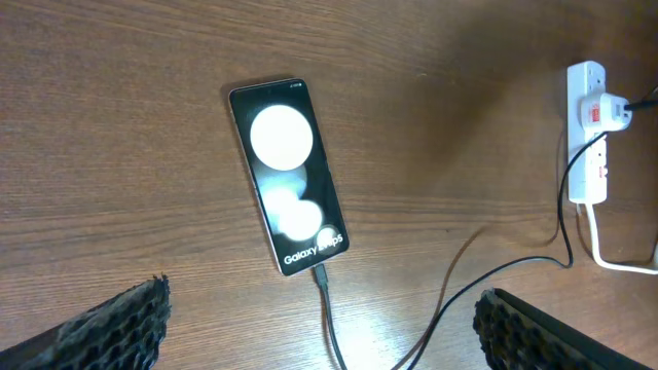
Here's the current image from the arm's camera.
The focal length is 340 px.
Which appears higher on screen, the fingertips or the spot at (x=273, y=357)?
The fingertips

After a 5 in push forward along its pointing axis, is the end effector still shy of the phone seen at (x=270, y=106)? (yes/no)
Yes

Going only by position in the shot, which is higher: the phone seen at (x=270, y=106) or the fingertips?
The phone seen at (x=270, y=106)

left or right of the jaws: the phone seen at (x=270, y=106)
Left

